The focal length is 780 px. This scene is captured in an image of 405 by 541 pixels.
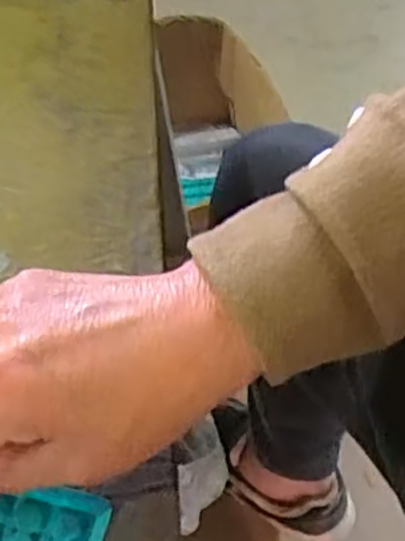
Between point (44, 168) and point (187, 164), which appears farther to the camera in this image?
point (187, 164)

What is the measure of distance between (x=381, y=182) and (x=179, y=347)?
9.1 cm

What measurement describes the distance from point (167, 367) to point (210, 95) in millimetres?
917

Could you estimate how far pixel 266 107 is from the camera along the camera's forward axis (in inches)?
39.72

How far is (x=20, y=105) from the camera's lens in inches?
16.22

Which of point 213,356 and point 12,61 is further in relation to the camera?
point 12,61

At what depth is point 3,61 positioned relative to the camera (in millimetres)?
426

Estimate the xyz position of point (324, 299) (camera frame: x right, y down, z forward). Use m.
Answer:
(0.043, 0.010, 0.272)

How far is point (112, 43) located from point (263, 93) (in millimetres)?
588

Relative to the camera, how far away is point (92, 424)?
26.3cm

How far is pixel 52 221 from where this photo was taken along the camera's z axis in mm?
376

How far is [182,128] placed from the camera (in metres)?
1.144

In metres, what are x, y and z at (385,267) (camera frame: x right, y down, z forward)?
(0.065, -0.001, 0.274)

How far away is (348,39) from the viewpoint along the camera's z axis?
4.548ft

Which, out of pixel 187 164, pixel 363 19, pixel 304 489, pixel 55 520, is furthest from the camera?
pixel 363 19

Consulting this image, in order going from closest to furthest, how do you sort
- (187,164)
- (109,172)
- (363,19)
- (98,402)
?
(98,402) → (109,172) → (187,164) → (363,19)

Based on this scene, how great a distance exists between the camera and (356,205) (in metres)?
0.272

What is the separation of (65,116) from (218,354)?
0.193 meters

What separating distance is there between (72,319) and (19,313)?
0.059 feet

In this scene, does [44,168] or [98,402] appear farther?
[44,168]

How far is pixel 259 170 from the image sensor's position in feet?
1.479

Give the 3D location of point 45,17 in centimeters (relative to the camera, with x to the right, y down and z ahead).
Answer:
(-8.7, -14.0, 44.2)

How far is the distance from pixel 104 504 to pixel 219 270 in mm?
103
